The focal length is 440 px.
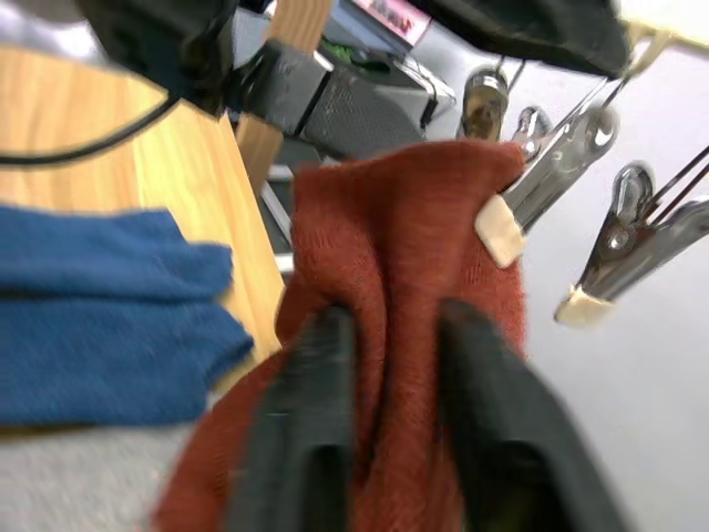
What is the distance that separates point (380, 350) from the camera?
85mm

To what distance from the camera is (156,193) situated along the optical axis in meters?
0.388

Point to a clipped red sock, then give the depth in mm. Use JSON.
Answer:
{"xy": [411, 254], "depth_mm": 92}

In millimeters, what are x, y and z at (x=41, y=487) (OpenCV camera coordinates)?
(-151, 106, 206)

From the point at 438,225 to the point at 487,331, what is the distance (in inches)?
1.03

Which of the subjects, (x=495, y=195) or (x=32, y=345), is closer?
(x=495, y=195)

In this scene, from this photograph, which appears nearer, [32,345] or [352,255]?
[352,255]

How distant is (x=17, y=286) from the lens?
9.89 inches

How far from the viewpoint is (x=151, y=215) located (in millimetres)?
335

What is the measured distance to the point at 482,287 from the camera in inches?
3.97

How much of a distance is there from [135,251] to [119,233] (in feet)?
0.064

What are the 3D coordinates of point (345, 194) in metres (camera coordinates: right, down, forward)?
(-0.003, -0.016, 0.100)

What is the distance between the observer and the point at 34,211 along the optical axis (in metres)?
0.290

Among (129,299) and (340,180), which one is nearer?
(340,180)

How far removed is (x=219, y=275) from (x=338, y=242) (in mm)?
259

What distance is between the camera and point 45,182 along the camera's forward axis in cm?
34.0

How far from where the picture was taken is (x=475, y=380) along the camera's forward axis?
2.68 inches

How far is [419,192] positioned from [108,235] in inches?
11.60
